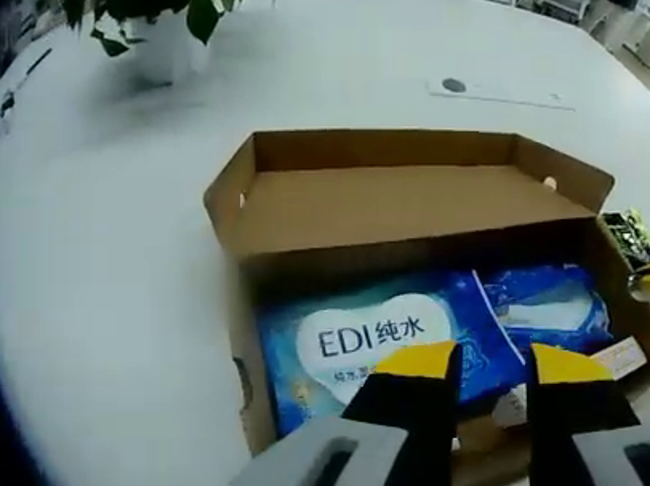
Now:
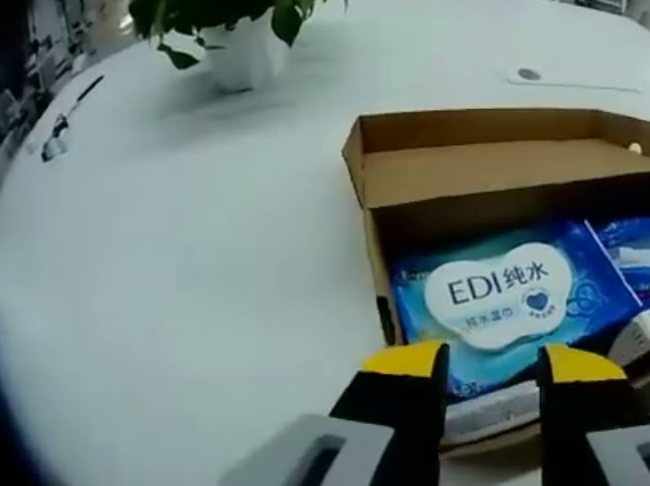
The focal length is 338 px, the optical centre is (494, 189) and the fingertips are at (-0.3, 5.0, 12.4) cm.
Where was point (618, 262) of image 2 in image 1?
[505, 322]
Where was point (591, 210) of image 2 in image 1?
[485, 256]
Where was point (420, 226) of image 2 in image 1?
[289, 273]
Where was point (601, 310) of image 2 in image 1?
[480, 373]
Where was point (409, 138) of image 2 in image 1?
[307, 158]
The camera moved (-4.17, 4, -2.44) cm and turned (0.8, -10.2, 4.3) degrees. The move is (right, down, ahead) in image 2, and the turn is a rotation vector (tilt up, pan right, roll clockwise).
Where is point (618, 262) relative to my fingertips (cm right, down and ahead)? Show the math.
Same point in image 1: (505, 322)
Lens distortion: small
Without the rotation = (505, 322) rotated by (-0.8, 10.2, -4.3) degrees = (577, 327)
Shift in y = 327 - 262 = 65 px
Pixels from centre = 327 - 189 = 138 px
Depth = (focal length * move down - pixels from centre * move ahead) / shift = (338 * 4 - 138 * (-2.44)) / 65 = (1352 - (-336.72)) / 65 = 1688.72 / 65 = 26.0 cm
Right of the camera ~ 10.2 cm
Down from the camera ~ 6.0 cm
Offset = (right, down, depth) - fingertips = (10.2, 6.0, 26.0) - (-0.3, 5.0, 12.4) = (10.5, 1.0, 13.6) cm
Between the fingers? no
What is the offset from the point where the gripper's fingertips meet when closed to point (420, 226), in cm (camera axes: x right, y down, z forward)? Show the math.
Same point in image 1: (289, 273)
Lens distortion: too large to triangulate
Depth by eye ~ 22.9 cm
Right of the camera = (x - centre x) * depth / focal length = (420 - 494) * 22.9 / 338 = -5.0 cm
Down from the camera = (y - centre y) * depth / focal length = (226 - 189) * 22.9 / 338 = 2.5 cm
Offset = (right, down, depth) - fingertips = (-5.0, 2.5, 22.9) - (-0.3, 5.0, 12.4) = (-4.7, -2.5, 10.5) cm
Between the fingers? no
